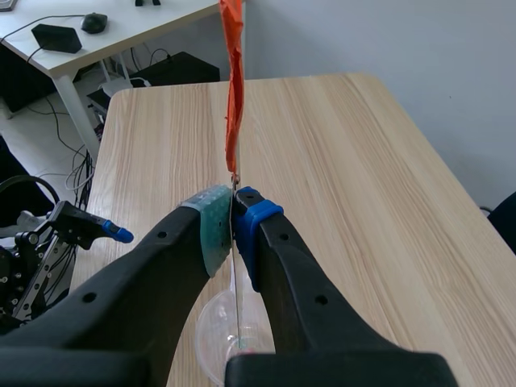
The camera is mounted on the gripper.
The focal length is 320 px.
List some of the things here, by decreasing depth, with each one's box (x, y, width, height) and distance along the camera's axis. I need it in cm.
black computer mouse: [81, 13, 26, 21]; 82.6 cm
small black box: [31, 24, 51, 29]; 74.8 cm
clear plastic cup: [195, 272, 80, 114]; 36.0 cm

